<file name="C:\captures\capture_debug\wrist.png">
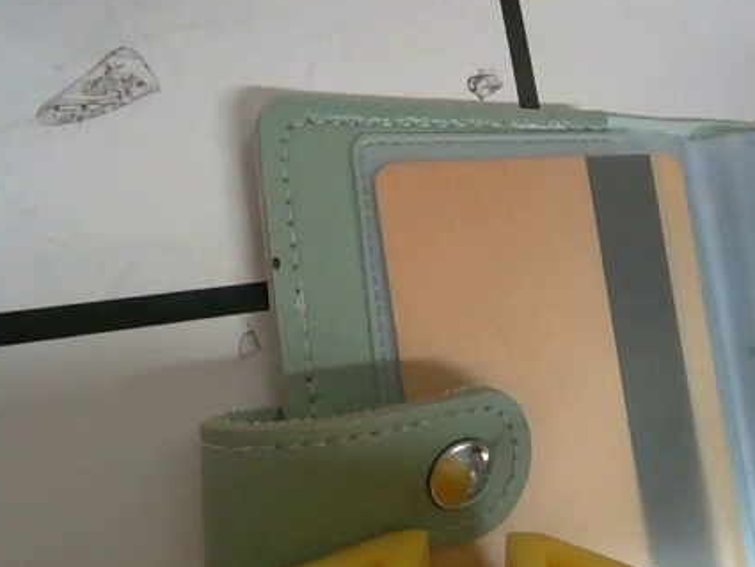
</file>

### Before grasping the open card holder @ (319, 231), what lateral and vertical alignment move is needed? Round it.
Left by 0.02 m; up by 0.04 m

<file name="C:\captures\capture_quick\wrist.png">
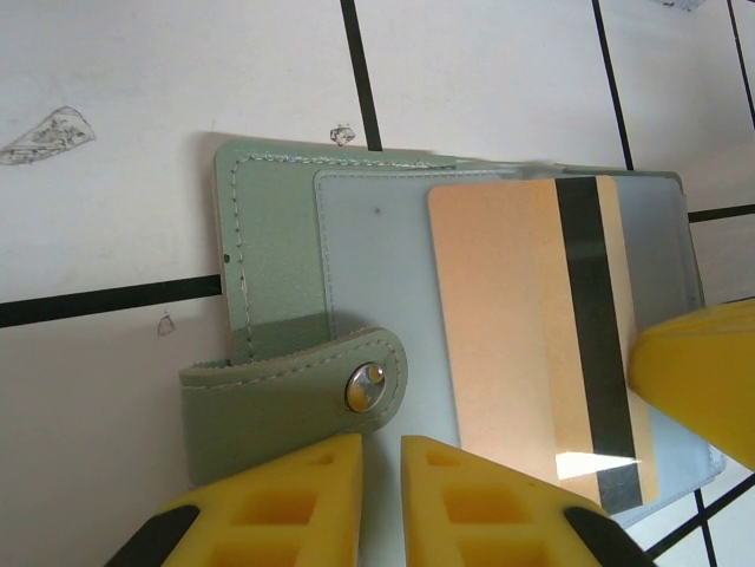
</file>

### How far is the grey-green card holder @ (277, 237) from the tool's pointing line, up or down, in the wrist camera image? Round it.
Up by 0.04 m

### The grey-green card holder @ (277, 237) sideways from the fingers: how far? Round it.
Left by 0.02 m

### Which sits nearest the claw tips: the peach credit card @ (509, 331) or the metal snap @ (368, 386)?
The metal snap

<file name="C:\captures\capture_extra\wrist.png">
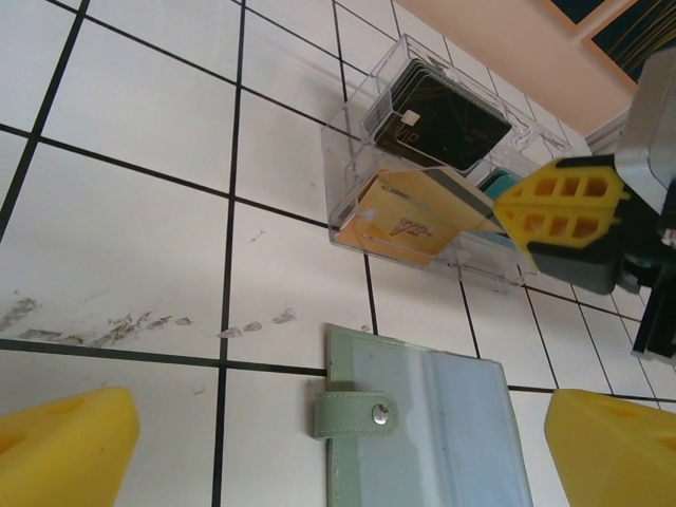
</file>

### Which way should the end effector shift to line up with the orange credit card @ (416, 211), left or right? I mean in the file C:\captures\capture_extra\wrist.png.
Right

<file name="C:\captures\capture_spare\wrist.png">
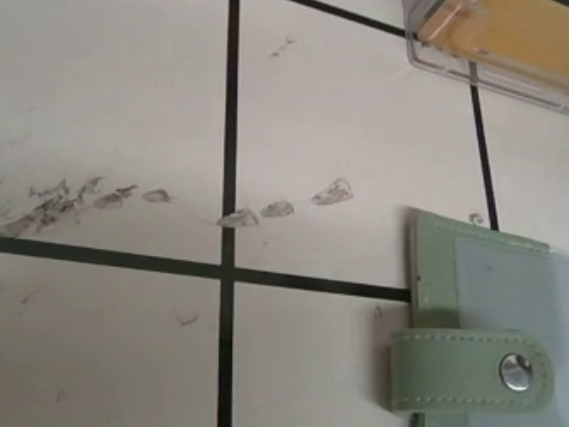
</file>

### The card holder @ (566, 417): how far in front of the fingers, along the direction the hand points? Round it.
0.08 m

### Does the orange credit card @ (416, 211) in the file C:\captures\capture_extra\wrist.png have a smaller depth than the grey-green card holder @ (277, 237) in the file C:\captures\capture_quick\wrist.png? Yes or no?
No

